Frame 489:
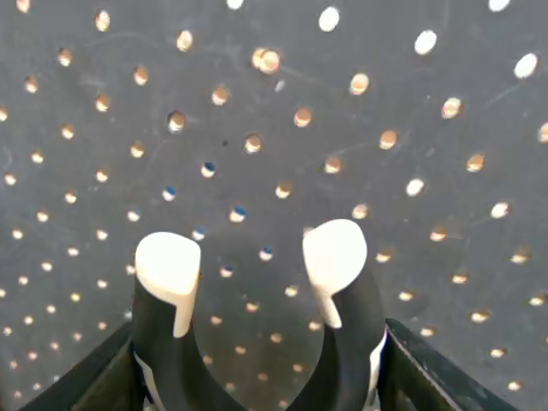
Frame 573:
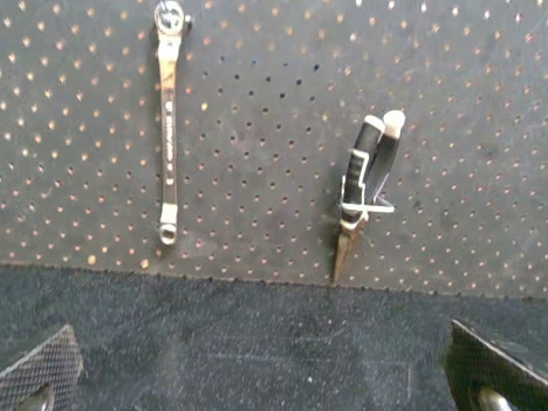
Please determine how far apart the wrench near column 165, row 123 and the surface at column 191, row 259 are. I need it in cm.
13.6 centimetres.
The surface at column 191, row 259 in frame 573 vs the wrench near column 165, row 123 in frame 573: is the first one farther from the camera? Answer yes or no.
Yes.
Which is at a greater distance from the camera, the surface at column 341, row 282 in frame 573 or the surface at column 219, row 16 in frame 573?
The surface at column 341, row 282 in frame 573.
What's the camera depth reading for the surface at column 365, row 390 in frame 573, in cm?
28.6 centimetres.
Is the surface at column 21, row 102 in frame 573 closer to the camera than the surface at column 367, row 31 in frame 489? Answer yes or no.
No.
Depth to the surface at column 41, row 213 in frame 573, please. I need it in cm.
34.5 centimetres.
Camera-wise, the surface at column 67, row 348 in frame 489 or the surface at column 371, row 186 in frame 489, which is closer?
The surface at column 371, row 186 in frame 489.
